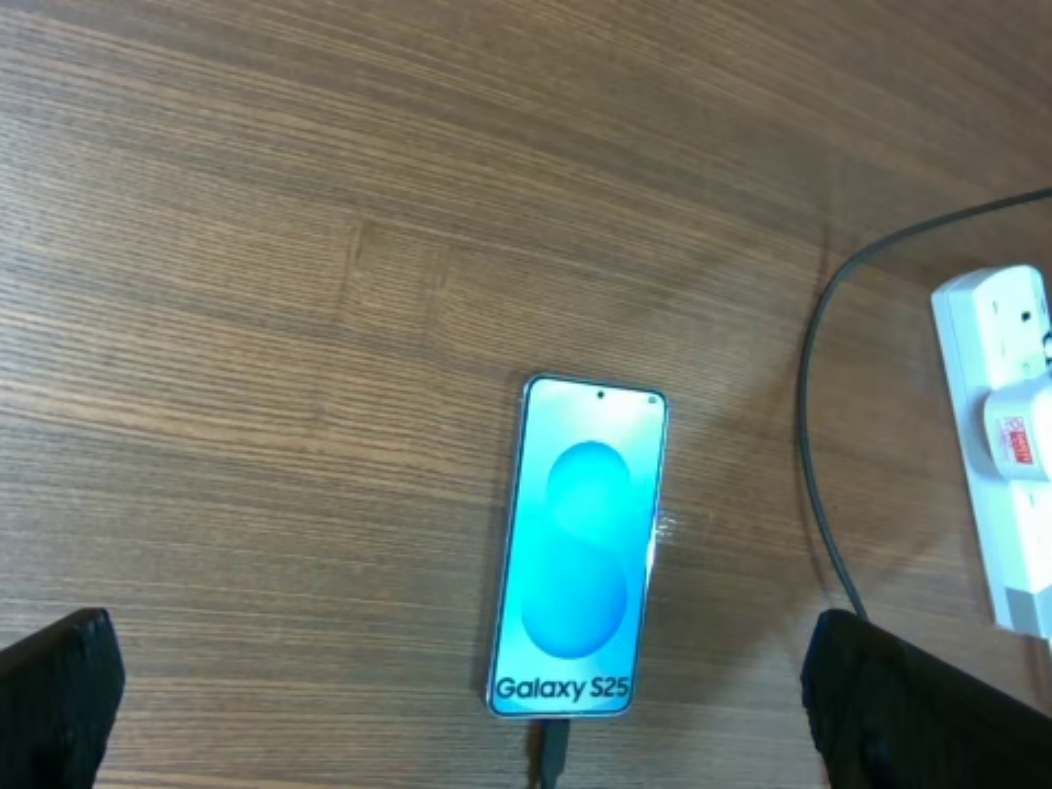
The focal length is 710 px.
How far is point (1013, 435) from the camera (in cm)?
35.3
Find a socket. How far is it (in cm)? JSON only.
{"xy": [991, 303], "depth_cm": 36.8}
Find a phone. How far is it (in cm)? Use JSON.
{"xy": [584, 505], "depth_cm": 31.0}
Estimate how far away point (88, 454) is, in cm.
25.3
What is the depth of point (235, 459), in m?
0.269
